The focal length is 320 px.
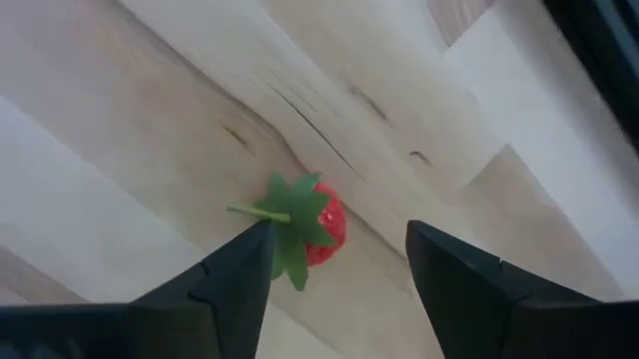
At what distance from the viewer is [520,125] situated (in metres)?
0.157

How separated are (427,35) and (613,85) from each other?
0.351 ft

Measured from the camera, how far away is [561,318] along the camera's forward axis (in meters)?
0.050

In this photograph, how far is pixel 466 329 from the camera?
7.4cm

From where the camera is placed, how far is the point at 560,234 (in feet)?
0.572

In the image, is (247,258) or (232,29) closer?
(247,258)

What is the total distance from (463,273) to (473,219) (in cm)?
9.7

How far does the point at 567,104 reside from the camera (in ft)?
0.527

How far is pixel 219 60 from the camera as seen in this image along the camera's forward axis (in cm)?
12.4

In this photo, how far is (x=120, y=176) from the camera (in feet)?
0.404

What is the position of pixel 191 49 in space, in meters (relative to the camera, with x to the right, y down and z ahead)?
(-0.048, -0.049, 0.121)

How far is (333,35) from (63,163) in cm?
11.4

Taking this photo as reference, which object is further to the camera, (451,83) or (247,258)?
(451,83)

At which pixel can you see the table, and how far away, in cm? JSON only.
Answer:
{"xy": [150, 81], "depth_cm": 12.0}

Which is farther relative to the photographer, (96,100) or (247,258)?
(96,100)

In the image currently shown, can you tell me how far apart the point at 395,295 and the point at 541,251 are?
0.281ft

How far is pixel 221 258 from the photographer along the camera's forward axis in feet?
0.244

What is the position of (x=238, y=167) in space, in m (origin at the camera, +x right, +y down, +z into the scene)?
(-0.033, -0.006, 0.132)
